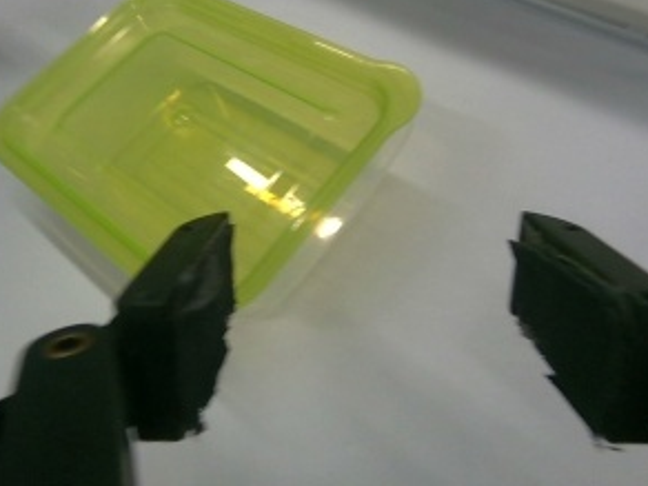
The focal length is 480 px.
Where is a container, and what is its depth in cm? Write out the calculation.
Pixel: (203, 114)
Opposite edges: (98, 20), (333, 232)
Size in pixels = √((333 - 98)² + (232 - 20)²) = 316 px
True size ≈ 13.9 cm
Depth = focal length · true size / size in pixels = 480 · 13.9 / 316 = 21.1 cm
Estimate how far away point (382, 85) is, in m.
0.17
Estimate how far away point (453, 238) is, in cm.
18.9
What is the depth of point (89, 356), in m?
0.06
